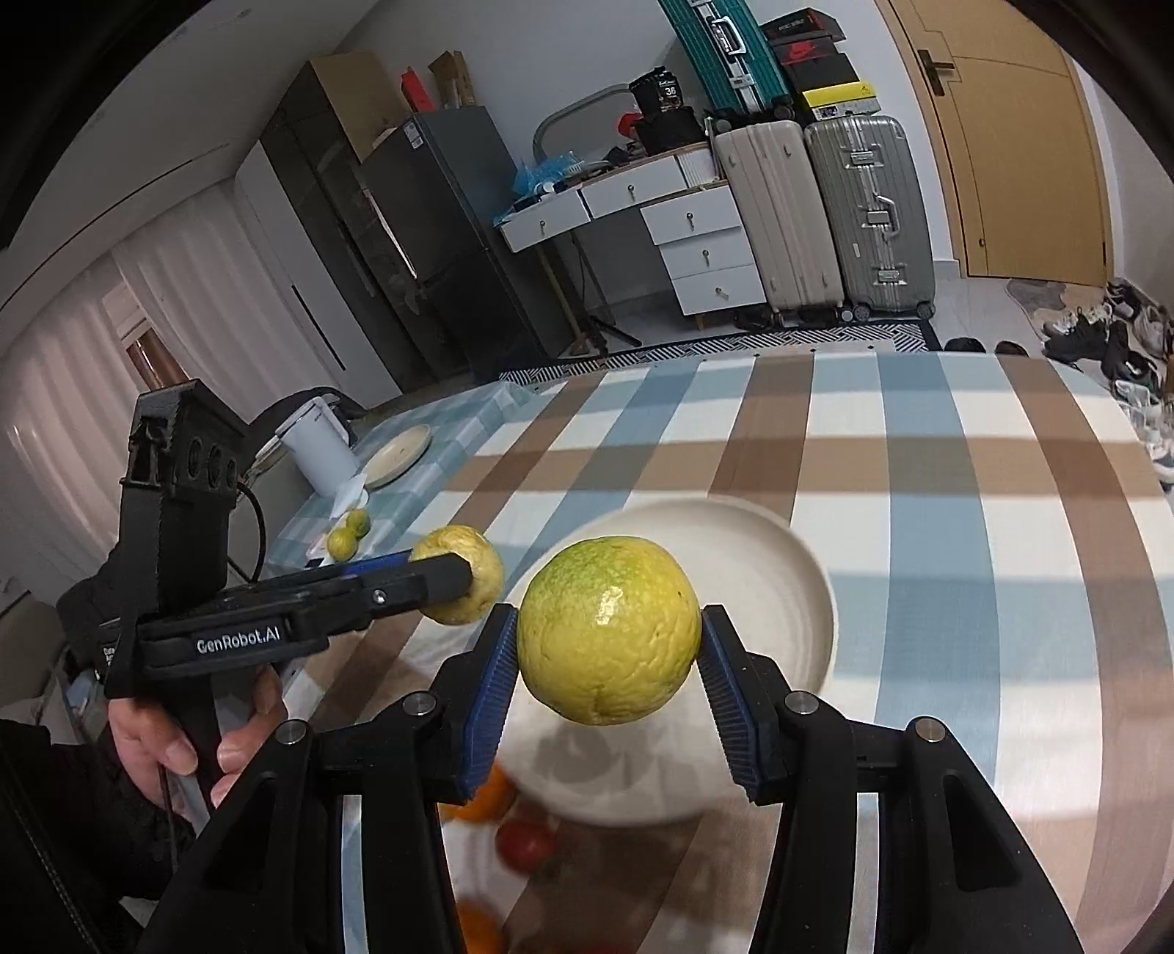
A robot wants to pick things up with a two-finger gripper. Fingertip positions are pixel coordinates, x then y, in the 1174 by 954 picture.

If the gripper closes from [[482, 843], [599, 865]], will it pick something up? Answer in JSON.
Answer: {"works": true}

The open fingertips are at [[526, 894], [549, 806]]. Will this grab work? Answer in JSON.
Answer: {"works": false, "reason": "blocked"}

